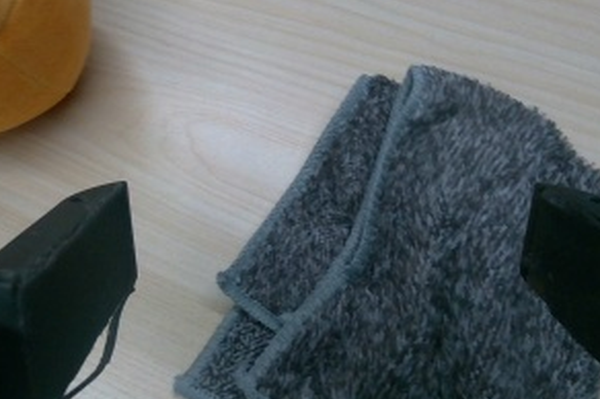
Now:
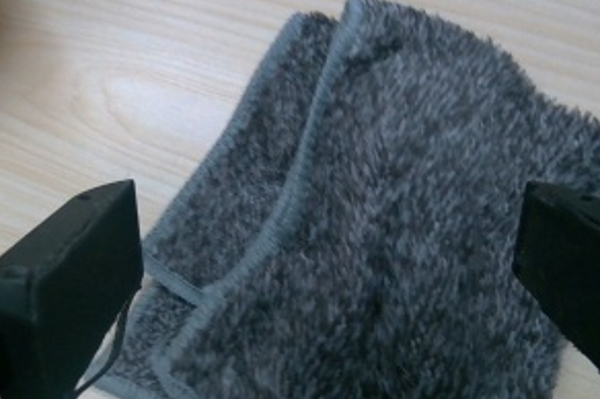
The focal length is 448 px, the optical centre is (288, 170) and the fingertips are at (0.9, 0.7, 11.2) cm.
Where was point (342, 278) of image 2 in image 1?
[408, 314]
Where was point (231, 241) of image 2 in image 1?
[303, 275]
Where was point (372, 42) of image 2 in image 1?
[433, 107]
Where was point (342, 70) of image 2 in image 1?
[406, 131]
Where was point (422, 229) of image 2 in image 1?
[478, 275]
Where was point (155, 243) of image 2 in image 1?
[238, 273]
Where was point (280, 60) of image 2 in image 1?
[349, 117]
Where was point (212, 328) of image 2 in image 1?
[293, 351]
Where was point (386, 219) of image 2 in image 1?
[446, 264]
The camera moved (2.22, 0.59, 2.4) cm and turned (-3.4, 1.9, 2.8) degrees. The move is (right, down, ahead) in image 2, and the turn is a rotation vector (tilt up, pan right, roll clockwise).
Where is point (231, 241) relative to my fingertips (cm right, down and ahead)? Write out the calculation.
In image 1: (303, 275)
Lens distortion: small
Corrected for the turn = (303, 275) rotated by (3.4, -1.9, -2.8) degrees = (292, 247)
Shift in x = 292 - 231 = 61 px
Pixels from centre = 292 - 288 = 4 px
Depth = (focal length * move right - pixels from centre * move ahead) / shift = (448 * 2.22 - 4 * 2.4) / 61 = (994.56 - 9.6) / 61 = 984.96 / 61 = 16.1 cm
Right of the camera = (x - centre x) * depth / focal length = (231 - 288) * 16.1 / 448 = -2.0 cm
Down from the camera = (y - centre y) * depth / focal length = (241 - 170) * 16.1 / 448 = 2.6 cm
From the fingertips = (right, down, depth) - fingertips = (-2.0, 2.6, 16.1) - (0.9, 0.7, 11.2) = (-2.9, 1.9, 4.9) cm
Between the fingers? no
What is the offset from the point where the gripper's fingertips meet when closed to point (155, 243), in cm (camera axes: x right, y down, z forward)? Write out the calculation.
In image 1: (238, 273)
Lens distortion: small
Corrected for the turn = (238, 273) rotated by (3.4, -1.9, -2.8) degrees = (228, 248)
Shift in x = 228 - 155 = 73 px
Pixels from centre = 228 - 288 = -60 px
Depth = (focal length * move right - pixels from centre * move ahead) / shift = (448 * 2.22 - (-60) * 2.4) / 73 = (994.56 - (-144)) / 73 = 1138.56 / 73 = 15.6 cm
Right of the camera = (x - centre x) * depth / focal length = (155 - 288) * 15.6 / 448 = -4.6 cm
Down from the camera = (y - centre y) * depth / focal length = (243 - 170) * 15.6 / 448 = 2.5 cm
From the fingertips = (right, down, depth) - fingertips = (-4.6, 2.5, 15.6) - (0.9, 0.7, 11.2) = (-5.5, 1.8, 4.4) cm
Between the fingers? no
